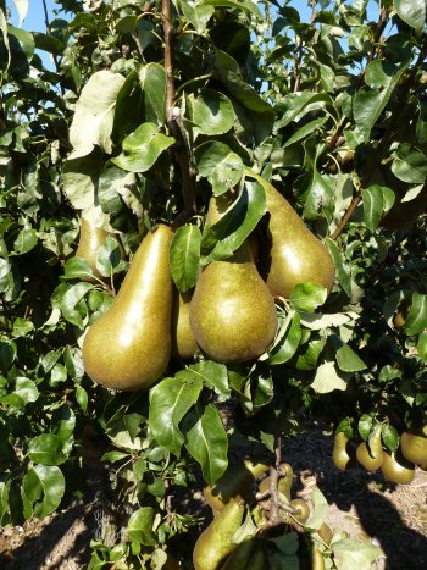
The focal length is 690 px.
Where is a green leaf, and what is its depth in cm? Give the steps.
Location: (95, 114)
Opposite edges: (81, 156), (109, 71)
Size in the image = sqrt((109 - 81)^2 + (156 - 71)^2) = 89 px
Real size: about 6.8 cm
Depth = focal length * real size / size in the image = 690 * 6.8 / 89 = 52.7 cm
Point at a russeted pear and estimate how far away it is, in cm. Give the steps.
Location: (232, 306)
Opposite edges: (220, 200), (238, 361)
Size in the image = sqrt((238 - 220)^2 + (361 - 200)^2) = 162 px
Real size: about 12.1 cm
Depth = focal length * real size / size in the image = 690 * 12.1 / 162 = 51.5 cm
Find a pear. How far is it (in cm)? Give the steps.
Location: (136, 321)
Opposite edges: (115, 388), (166, 226)
Size in the image = sqrt((166 - 115)^2 + (388 - 226)^2) = 170 px
Real size: about 13.6 cm
Depth = focal length * real size / size in the image = 690 * 13.6 / 170 = 55.2 cm
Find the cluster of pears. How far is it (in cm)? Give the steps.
Location: (204, 310)
Opposite edges: (84, 354), (321, 244)
Size in the image = sqrt((321 - 84)^2 + (354 - 244)^2) = 261 px
Real size: about 20.6 cm
Depth = focal length * real size / size in the image = 690 * 20.6 / 261 = 54.5 cm
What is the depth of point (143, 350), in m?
0.541
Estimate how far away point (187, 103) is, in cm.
49.6
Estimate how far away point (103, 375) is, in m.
0.546
